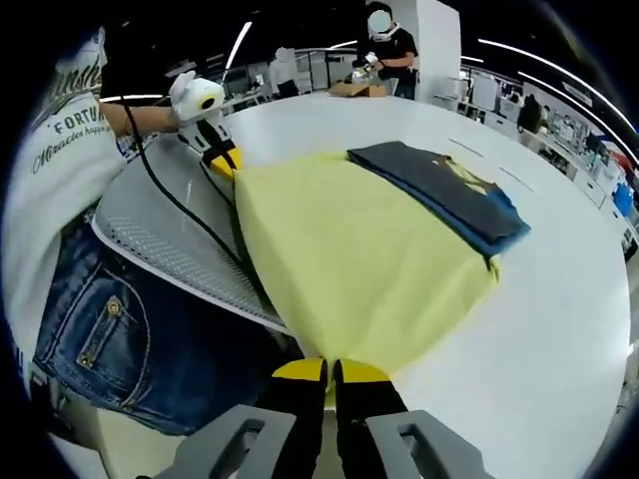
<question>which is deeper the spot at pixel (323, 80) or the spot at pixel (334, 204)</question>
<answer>spot at pixel (323, 80)</answer>
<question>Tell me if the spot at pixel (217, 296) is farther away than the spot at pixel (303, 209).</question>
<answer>no</answer>
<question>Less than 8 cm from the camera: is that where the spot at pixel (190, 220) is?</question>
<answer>no</answer>
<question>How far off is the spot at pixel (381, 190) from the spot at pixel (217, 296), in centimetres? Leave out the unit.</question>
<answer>23.9</answer>
